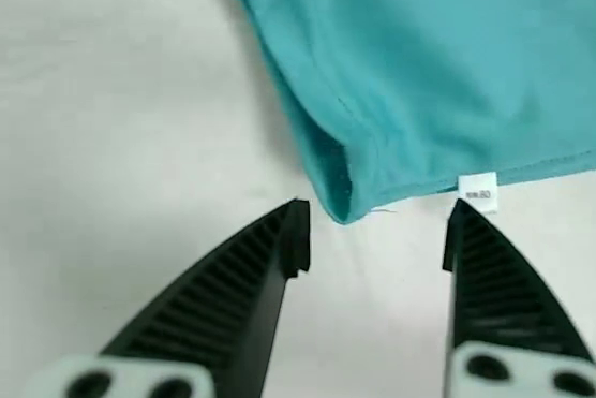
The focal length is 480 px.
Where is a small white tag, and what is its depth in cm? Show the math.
Pixel: (479, 190)
Edge pixels: (458, 193), (497, 193)
Size in pixels = 497 - 458 = 39 px
Real size: about 1.6 cm
Depth = focal length * real size / size in pixels = 480 * 1.6 / 39 = 19.7 cm
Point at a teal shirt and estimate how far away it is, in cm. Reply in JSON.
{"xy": [452, 29], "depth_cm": 16.4}
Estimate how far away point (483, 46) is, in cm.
16.7
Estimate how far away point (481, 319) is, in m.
0.086
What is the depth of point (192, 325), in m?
0.087
